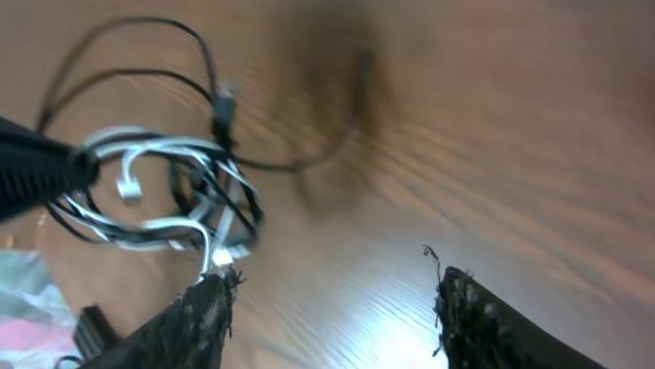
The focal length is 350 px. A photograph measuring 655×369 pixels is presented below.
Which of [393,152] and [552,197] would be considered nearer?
[552,197]

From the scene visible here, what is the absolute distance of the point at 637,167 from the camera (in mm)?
230

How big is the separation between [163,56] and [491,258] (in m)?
0.58

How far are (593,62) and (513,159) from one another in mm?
85

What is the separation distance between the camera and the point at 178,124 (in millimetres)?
538

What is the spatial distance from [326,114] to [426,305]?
212mm

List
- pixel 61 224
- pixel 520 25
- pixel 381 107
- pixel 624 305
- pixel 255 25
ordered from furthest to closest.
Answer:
1. pixel 61 224
2. pixel 255 25
3. pixel 381 107
4. pixel 520 25
5. pixel 624 305

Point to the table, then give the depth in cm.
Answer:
(499,115), 28.1 cm

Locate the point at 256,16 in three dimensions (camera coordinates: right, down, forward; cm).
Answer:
(-9.5, -22.6, 46.6)

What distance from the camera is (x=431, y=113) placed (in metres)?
0.31

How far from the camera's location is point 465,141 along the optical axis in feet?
0.96

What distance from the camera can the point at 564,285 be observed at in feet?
0.80

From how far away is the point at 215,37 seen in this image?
511 mm

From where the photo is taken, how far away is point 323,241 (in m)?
0.36

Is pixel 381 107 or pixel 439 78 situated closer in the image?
pixel 439 78

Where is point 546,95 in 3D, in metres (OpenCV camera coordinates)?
(0.165, -0.067, 0.264)

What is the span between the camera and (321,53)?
1.291 ft

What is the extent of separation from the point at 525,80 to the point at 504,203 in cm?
9.8

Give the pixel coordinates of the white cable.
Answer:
(165, 148)
